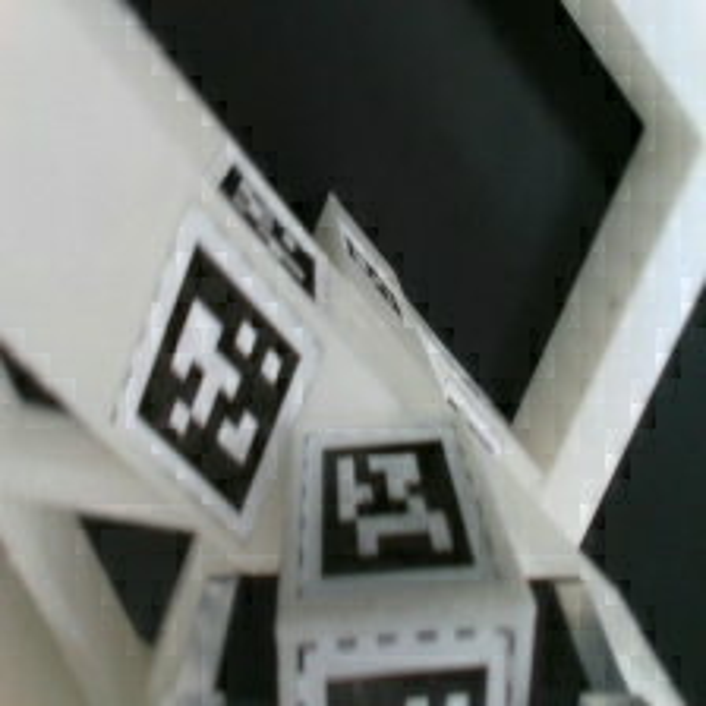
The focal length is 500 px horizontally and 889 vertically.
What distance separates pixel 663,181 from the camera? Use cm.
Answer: It's about 16.6 cm away.
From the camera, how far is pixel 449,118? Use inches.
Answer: Around 6.9 in.
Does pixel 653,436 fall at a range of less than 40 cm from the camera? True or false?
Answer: true
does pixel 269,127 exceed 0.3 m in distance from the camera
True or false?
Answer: false
